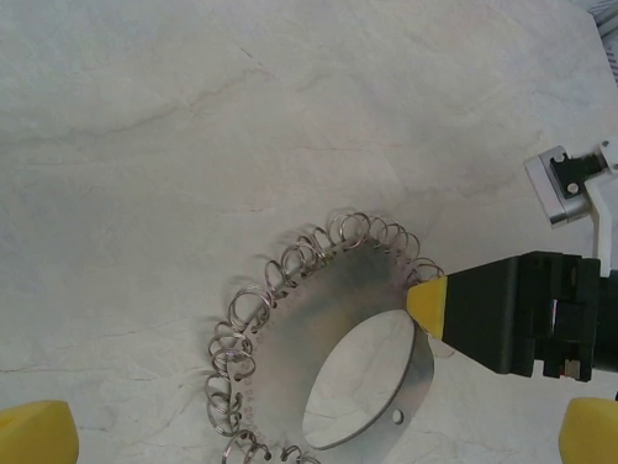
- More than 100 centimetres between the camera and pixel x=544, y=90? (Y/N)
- N
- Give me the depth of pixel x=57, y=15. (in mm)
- ~267 millimetres
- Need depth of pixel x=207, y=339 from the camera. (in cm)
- ~25.2 centimetres
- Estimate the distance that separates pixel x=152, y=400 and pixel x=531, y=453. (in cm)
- ~28.3 centimetres
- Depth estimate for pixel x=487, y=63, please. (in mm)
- ~504 millimetres
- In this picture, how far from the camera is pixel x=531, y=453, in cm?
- ~35.2 centimetres
